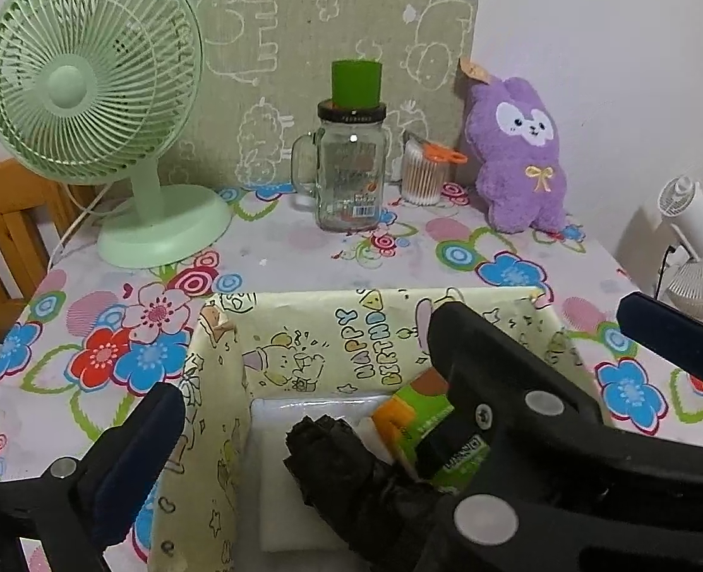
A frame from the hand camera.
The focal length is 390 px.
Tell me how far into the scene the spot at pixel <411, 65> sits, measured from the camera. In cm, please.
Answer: Approximately 45.9cm
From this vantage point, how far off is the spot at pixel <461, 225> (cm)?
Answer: Approximately 46.4cm
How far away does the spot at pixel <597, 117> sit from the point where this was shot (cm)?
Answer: Approximately 52.6cm
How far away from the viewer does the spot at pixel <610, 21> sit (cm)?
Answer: Approximately 41.3cm
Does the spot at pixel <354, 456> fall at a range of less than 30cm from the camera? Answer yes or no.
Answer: Yes
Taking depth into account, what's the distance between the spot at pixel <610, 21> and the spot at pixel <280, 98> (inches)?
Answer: Approximately 21.6in
